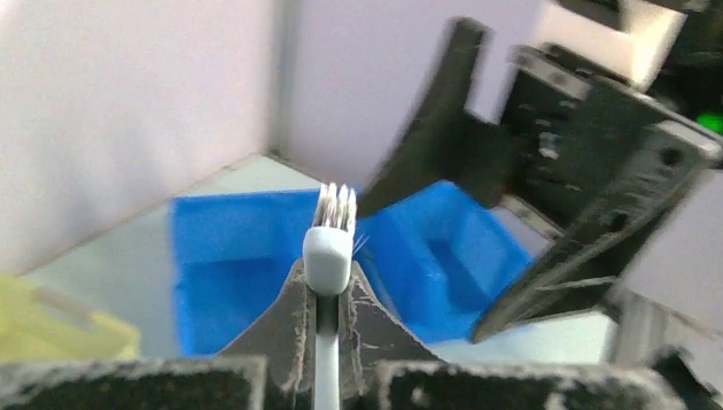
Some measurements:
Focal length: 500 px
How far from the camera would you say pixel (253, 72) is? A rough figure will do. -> 37 in
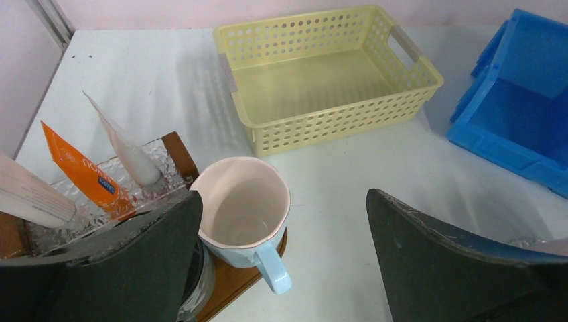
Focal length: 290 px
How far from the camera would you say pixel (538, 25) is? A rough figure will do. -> 18 in
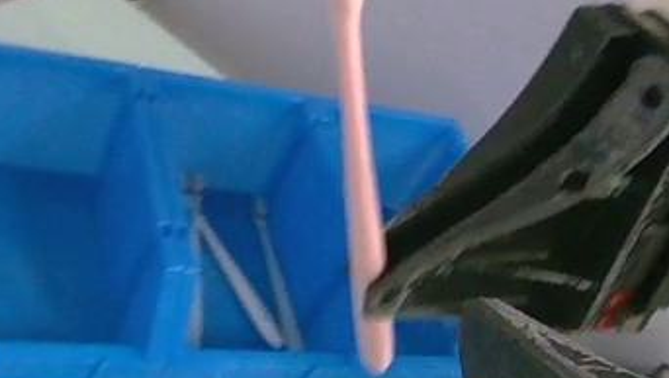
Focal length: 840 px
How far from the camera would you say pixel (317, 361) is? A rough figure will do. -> 23 in
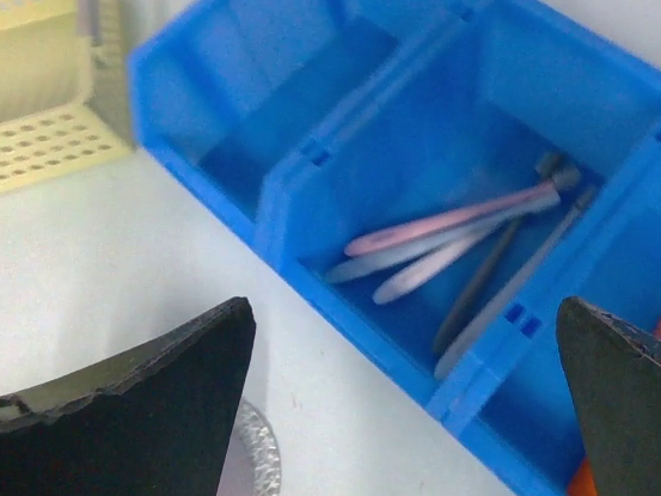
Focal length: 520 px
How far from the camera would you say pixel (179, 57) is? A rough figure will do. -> 15 in
